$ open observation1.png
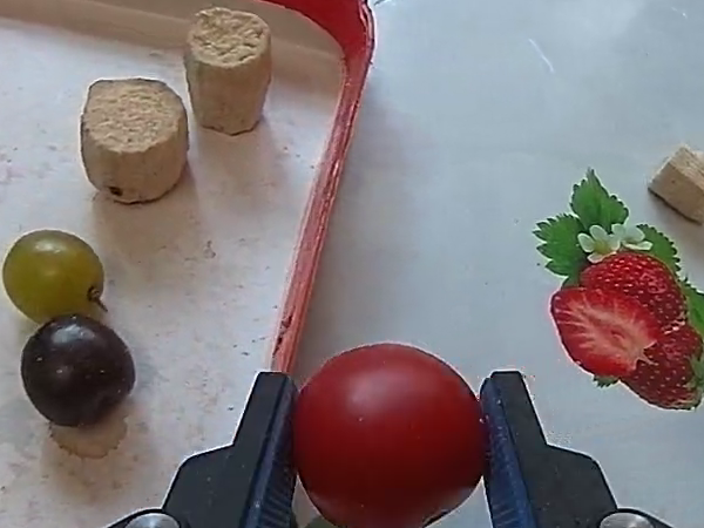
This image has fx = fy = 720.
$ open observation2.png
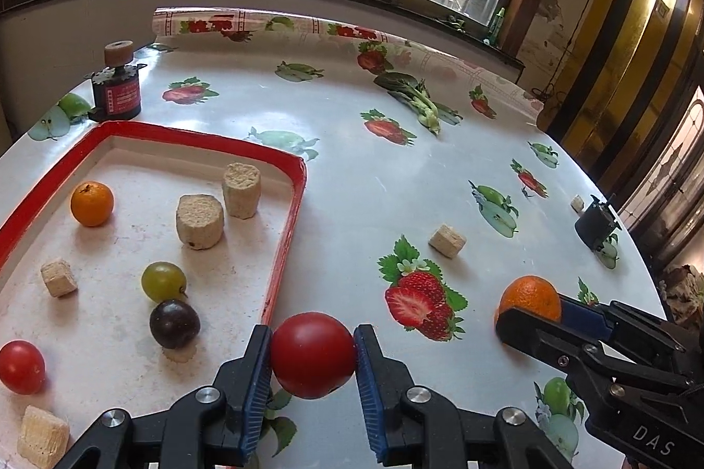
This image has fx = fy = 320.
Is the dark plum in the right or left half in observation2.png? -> Left
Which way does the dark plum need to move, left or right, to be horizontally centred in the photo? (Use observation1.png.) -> Right
